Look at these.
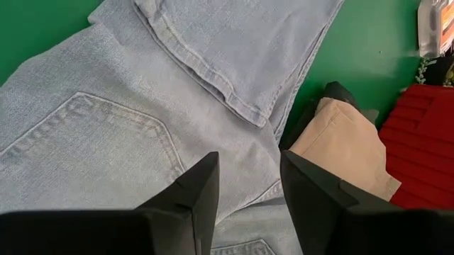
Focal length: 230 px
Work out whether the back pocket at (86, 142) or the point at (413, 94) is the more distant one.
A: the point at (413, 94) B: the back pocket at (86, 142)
A
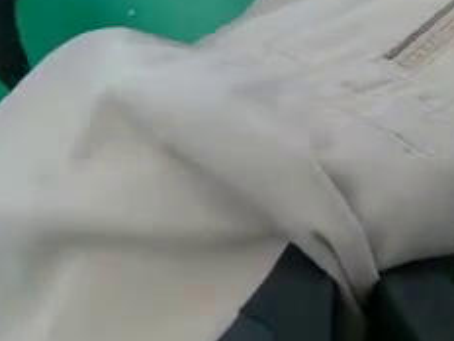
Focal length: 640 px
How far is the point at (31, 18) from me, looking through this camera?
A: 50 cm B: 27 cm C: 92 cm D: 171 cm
A
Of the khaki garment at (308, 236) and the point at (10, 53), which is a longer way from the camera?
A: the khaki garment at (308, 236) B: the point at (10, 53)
B
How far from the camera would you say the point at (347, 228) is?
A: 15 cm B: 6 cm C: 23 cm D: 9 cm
D
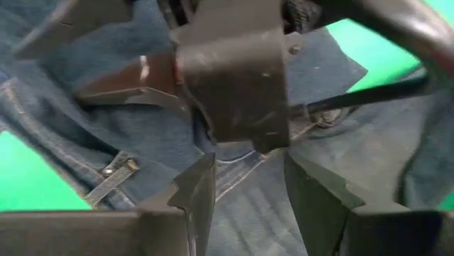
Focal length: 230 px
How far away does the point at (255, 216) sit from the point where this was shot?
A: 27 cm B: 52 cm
A
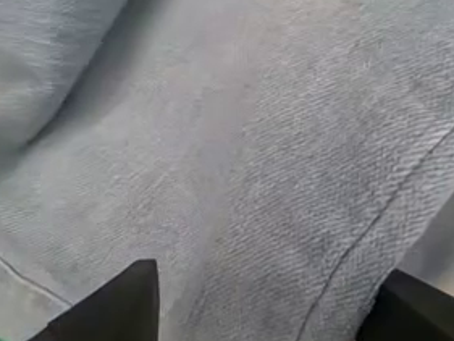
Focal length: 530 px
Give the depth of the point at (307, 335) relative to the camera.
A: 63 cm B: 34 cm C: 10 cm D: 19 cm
C
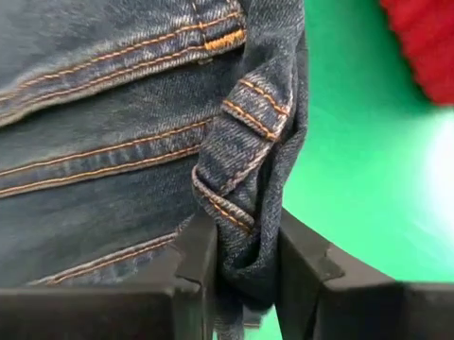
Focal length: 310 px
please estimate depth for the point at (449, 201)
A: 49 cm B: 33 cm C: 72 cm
B
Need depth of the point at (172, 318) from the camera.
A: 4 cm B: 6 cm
A
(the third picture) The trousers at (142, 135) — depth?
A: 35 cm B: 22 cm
B
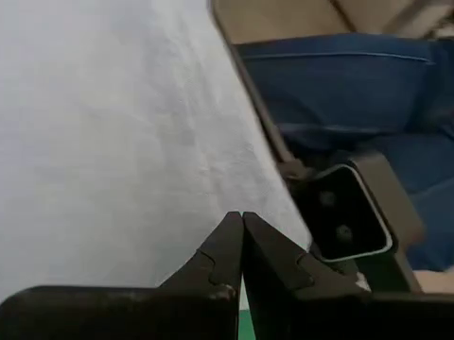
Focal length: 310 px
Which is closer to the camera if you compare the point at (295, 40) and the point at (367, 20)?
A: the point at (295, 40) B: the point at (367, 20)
A
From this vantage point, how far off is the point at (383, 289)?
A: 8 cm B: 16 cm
B
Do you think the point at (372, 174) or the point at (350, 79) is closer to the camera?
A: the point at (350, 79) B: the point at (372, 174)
B
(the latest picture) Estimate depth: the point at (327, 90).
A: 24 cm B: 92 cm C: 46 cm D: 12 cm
C
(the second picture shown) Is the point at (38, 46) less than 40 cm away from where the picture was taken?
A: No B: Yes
A
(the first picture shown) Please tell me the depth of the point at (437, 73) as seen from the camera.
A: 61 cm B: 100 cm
A
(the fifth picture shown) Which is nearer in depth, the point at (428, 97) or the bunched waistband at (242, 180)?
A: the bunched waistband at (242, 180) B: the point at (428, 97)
A
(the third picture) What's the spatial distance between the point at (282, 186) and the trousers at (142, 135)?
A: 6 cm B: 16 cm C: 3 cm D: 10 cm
B
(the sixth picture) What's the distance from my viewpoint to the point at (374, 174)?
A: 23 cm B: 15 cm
B
